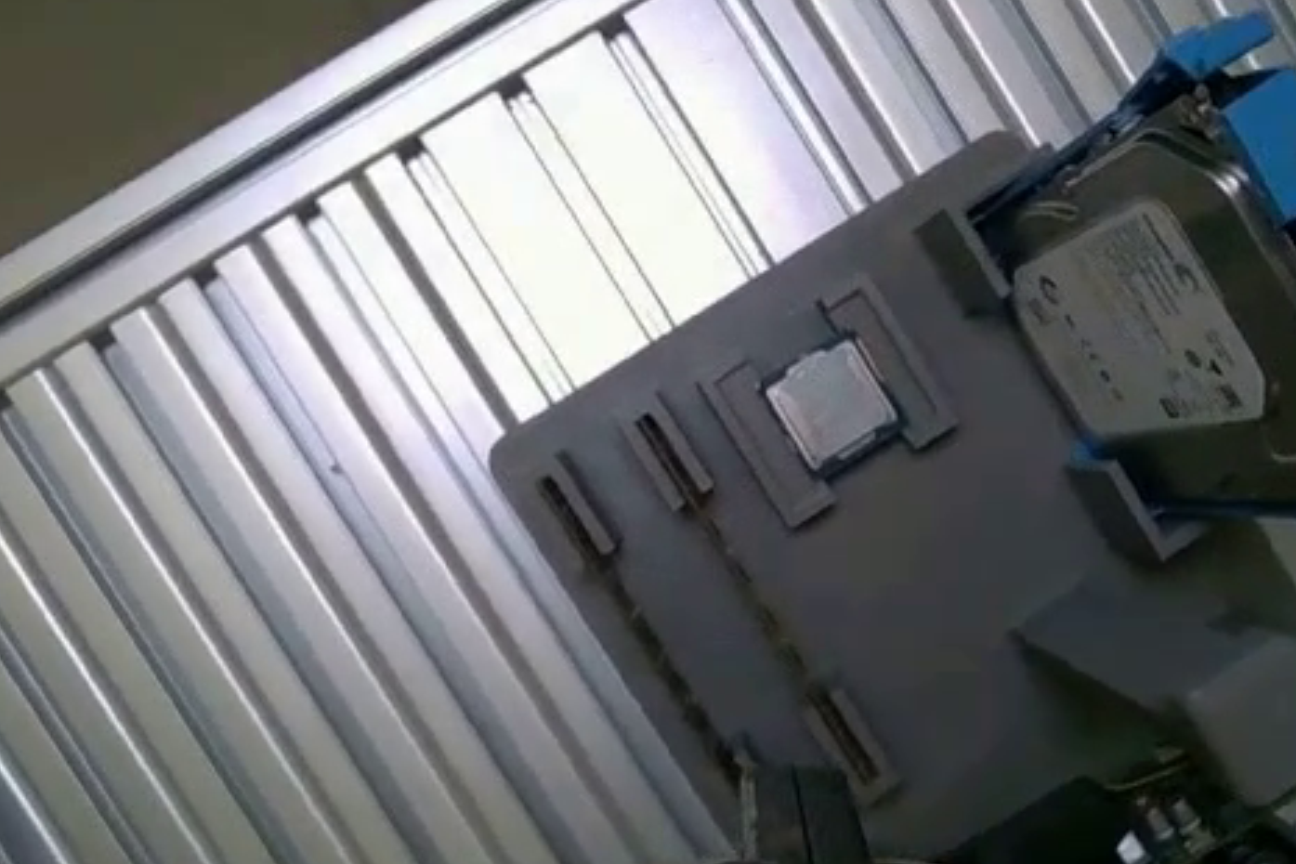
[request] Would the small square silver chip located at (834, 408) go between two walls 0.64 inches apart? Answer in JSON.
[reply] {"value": false}
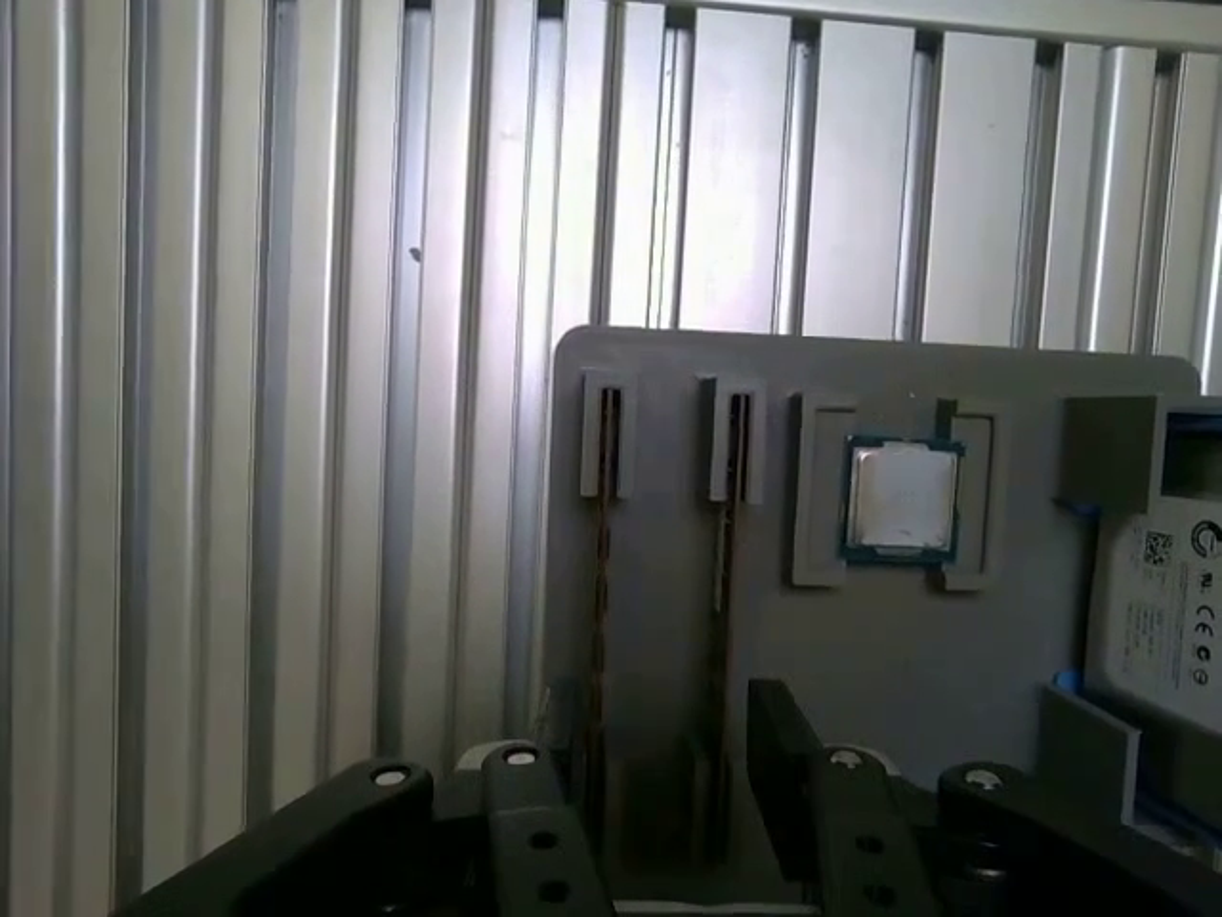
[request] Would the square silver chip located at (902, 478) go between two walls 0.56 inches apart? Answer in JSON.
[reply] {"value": false}
